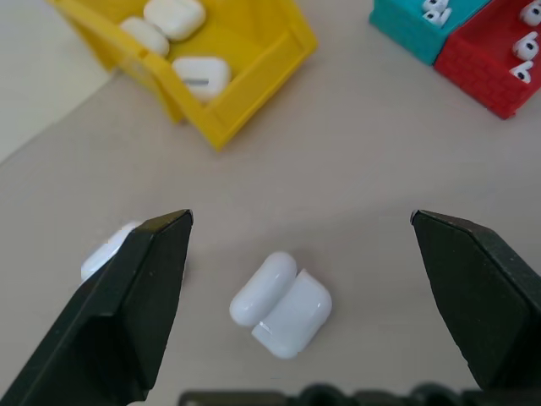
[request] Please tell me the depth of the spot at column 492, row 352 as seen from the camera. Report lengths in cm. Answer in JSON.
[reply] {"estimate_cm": 6.7}
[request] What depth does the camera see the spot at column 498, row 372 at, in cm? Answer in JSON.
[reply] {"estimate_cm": 6.5}
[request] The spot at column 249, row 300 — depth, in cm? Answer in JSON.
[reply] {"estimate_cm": 18.1}
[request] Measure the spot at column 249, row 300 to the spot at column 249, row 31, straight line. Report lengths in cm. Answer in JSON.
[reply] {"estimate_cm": 21.1}
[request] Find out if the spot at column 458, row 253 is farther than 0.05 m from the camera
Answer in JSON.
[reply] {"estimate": true}
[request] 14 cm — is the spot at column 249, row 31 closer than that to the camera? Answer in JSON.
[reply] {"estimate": false}
